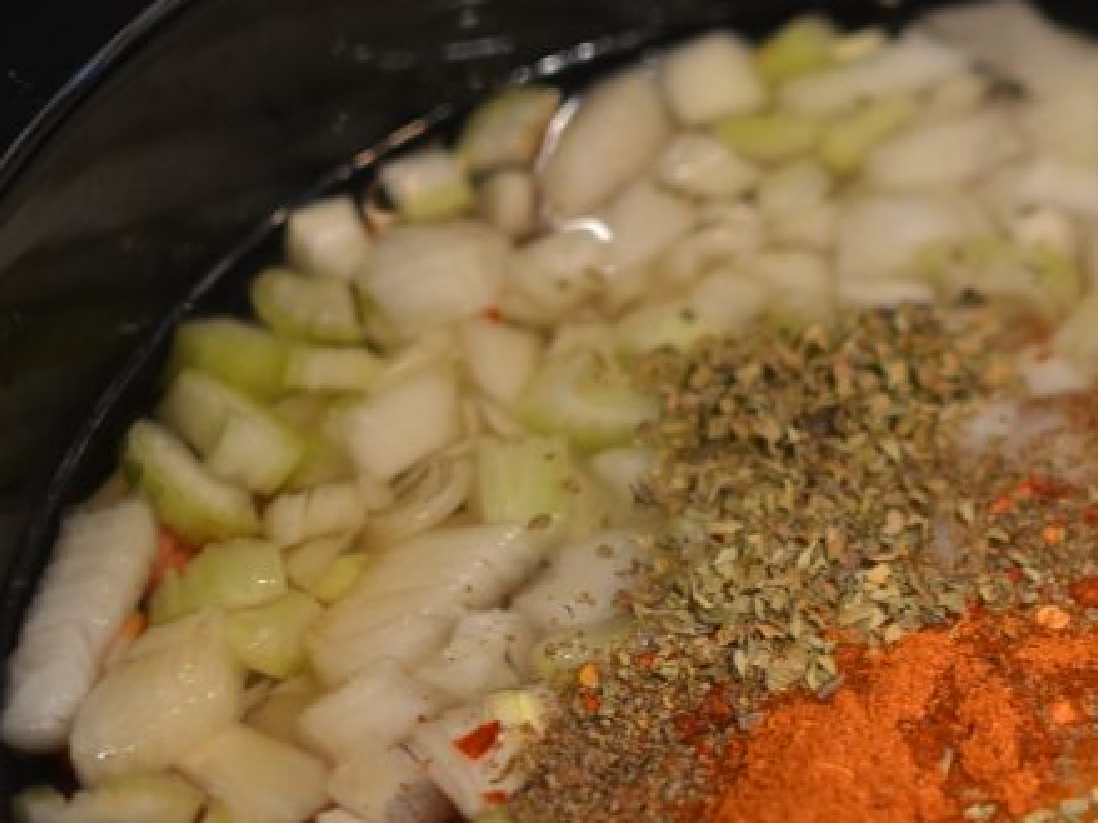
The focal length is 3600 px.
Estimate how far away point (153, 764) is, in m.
0.435
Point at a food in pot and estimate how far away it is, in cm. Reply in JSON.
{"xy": [1001, 704], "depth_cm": 43.2}
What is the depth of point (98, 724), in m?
0.435
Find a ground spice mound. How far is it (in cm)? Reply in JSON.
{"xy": [886, 794], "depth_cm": 42.2}
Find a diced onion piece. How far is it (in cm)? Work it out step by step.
Location: (76, 621)
Edge pixels: (21, 749), (131, 499)
Size in the image = sqrt((131 - 21)**2 + (749 - 499)**2) = 273 px
True size ~ 3.4 cm
Distance = focal length * true size / size in the image = 3600 * 3.4 / 273 = 44.8 cm
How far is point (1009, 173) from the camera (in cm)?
51.2
